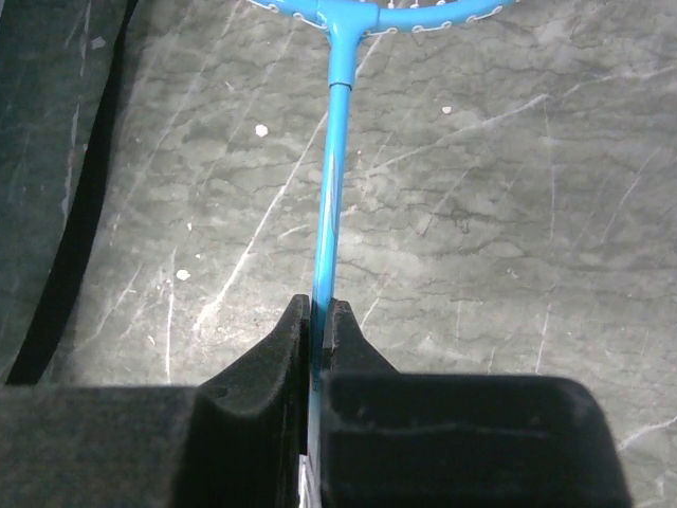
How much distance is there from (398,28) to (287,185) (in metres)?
0.110

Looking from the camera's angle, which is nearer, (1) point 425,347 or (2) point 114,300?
(1) point 425,347

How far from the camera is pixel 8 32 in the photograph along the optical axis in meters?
0.276

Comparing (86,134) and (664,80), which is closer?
(664,80)

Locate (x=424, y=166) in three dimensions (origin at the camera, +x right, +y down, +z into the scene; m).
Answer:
(0.044, -0.044, 0.232)

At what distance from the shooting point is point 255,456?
0.052m

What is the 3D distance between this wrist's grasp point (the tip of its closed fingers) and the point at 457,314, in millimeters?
111

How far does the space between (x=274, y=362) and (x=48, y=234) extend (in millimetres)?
260

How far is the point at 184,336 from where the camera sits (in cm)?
27.3

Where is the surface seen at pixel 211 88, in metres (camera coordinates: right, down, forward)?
(-0.070, -0.091, 0.252)

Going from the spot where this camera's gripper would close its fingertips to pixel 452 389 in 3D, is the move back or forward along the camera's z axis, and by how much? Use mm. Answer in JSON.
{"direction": "back", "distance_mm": 115}

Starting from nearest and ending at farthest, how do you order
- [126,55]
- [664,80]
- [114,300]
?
[664,80] → [126,55] → [114,300]

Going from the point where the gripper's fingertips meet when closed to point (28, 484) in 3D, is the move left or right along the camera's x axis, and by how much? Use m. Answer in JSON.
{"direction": "left", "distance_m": 0.016}

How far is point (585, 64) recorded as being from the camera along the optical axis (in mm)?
211

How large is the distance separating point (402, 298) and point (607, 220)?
0.106 m

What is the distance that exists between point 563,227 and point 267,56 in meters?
0.175

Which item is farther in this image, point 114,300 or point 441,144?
point 114,300

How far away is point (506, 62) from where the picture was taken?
218mm

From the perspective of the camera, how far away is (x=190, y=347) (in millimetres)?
273

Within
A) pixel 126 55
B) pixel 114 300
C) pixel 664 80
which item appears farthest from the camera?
pixel 114 300

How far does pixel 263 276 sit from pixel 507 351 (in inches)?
5.35

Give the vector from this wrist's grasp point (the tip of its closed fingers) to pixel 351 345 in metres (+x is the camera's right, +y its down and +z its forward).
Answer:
(0.007, 0.002, -0.048)

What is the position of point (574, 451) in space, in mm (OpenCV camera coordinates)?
(16, 13, 31)

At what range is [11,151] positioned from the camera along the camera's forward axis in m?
0.285

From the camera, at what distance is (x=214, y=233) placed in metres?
0.262

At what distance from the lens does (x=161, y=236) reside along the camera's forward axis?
0.269 meters

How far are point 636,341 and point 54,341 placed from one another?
0.336 m
